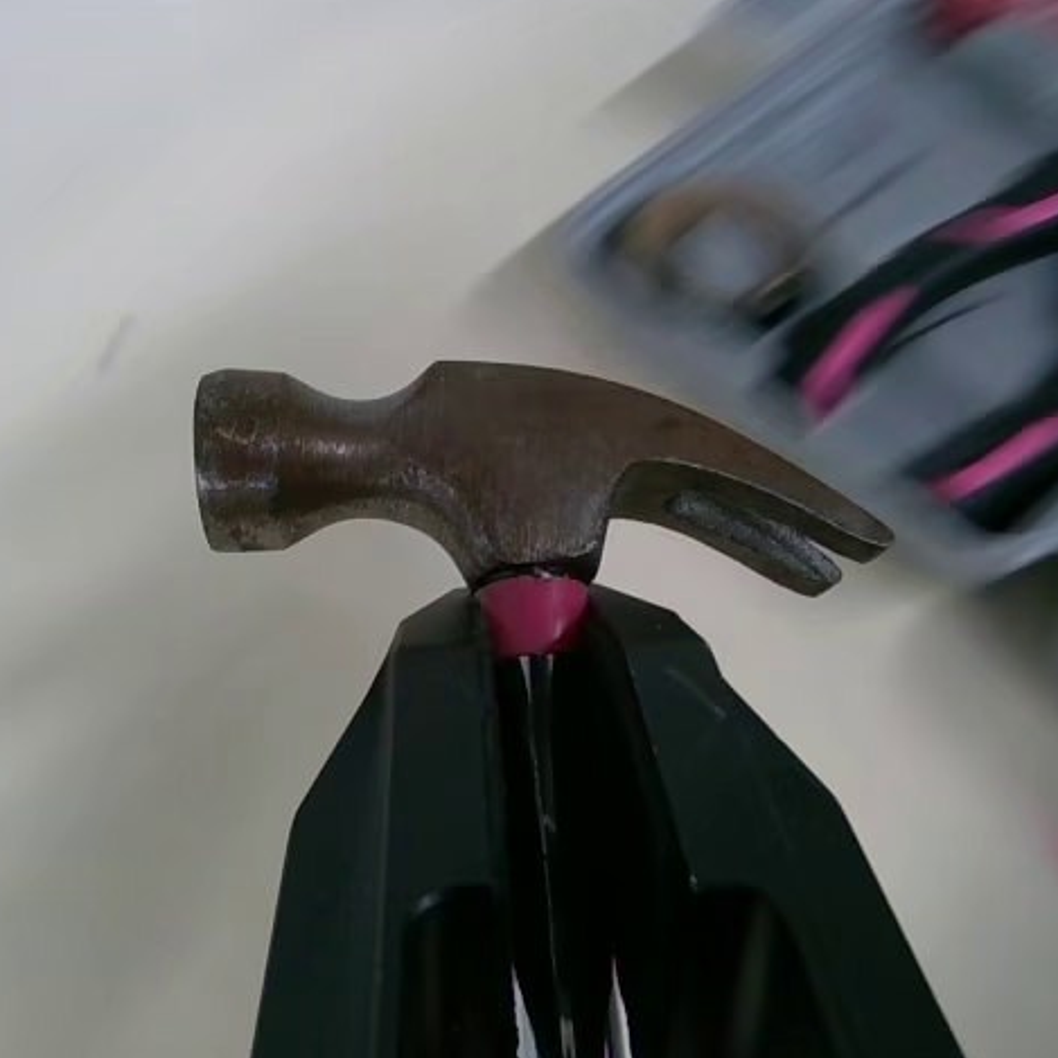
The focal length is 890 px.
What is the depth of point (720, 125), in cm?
22.3
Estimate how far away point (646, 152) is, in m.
0.246
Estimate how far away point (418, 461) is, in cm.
9.2
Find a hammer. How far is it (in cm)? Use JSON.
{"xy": [490, 470], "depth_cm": 9.1}
